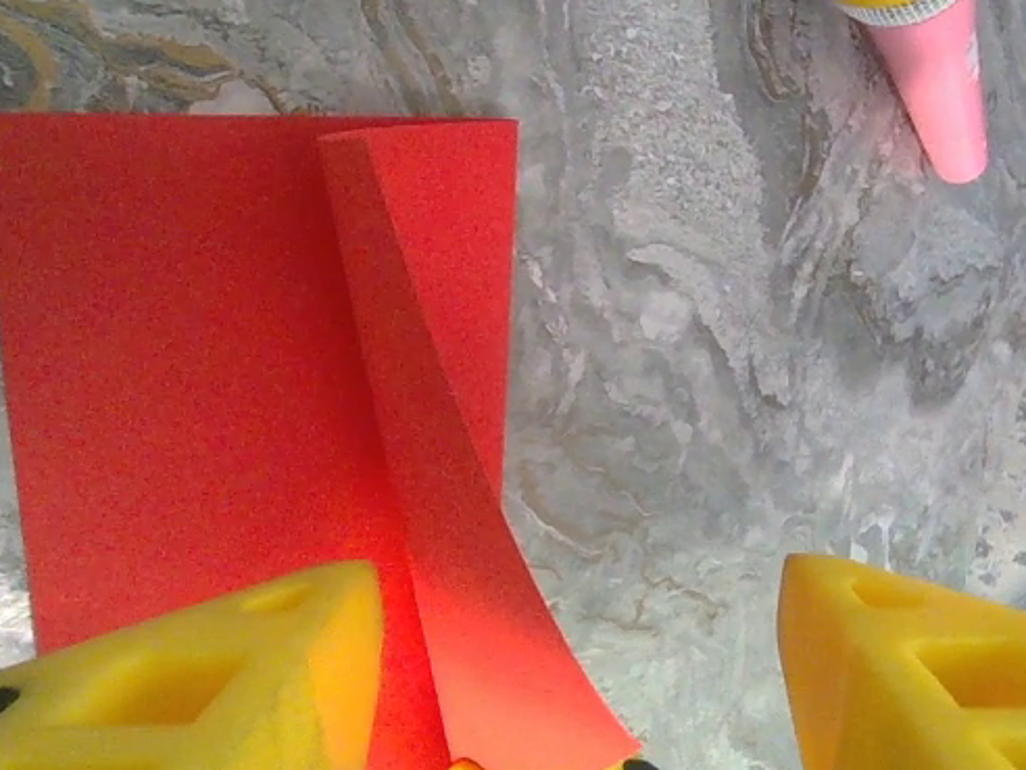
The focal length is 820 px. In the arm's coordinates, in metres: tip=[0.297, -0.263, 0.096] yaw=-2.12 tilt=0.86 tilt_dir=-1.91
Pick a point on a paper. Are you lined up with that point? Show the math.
Paper: pixel (180, 378)
Where the gripper would land if lowered vertically: (246, 412)
Error right in the image ~ -0.010 m
Error up in the image ~ 0.009 m
Image right, in the arm's axes = (cos(yaw), sin(yaw)) = (cos(-2.12), sin(-2.12)) = (-0.522, -0.853)
Image up, in the arm's axes = (-sin(yaw), cos(yaw)) = (0.853, -0.522)
Move = error right * image right + error up * image up = -0.010 * (-0.522, -0.853) + 0.009 * (0.853, -0.522) = (0.013, 0.004) m
New position = tip + move = (0.297, -0.263) + (0.013, 0.004) = (0.310, -0.259) m
Distance to move = sqrt(0.013**2 + 0.004**2) = 0.014 m
Lined up (within 0.02 m)? 0.014 < 0.02, so yes
